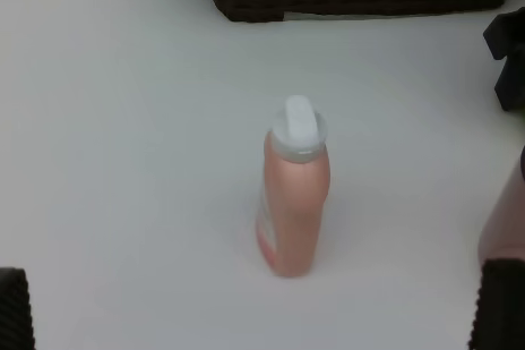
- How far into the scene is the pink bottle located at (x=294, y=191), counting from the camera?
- 341 mm
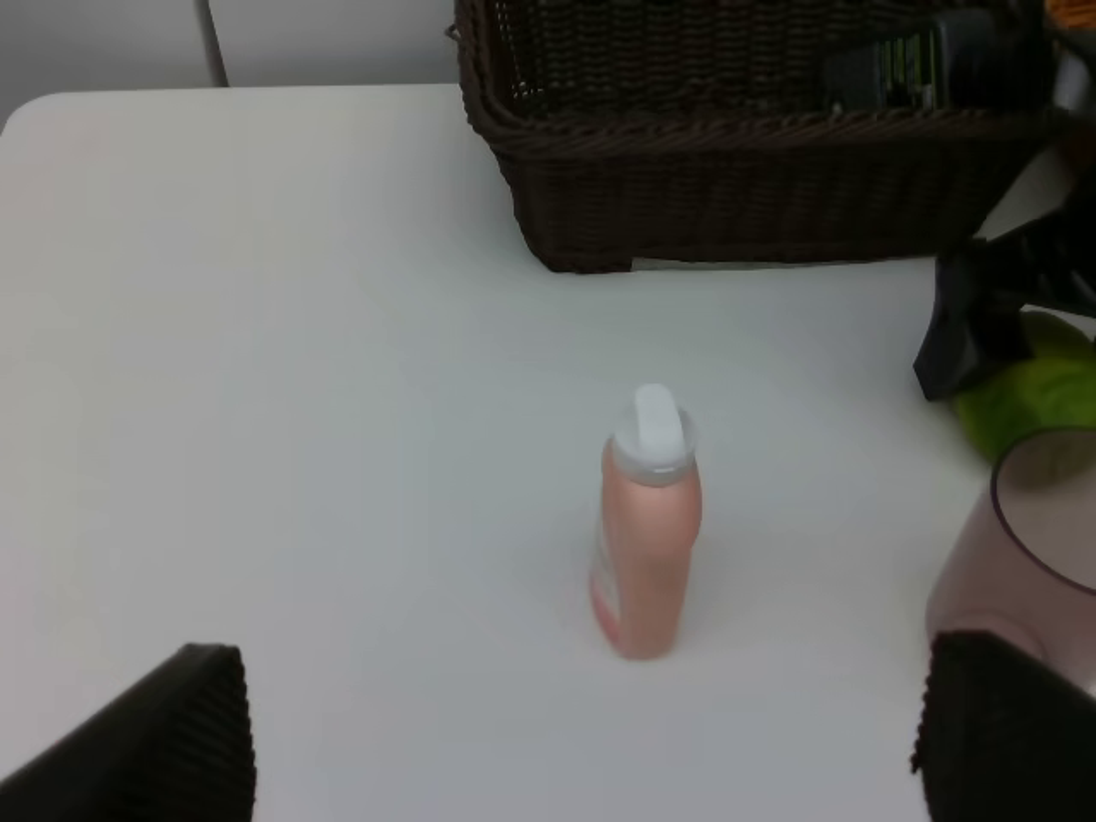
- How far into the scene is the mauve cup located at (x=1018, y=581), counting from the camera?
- 335 mm
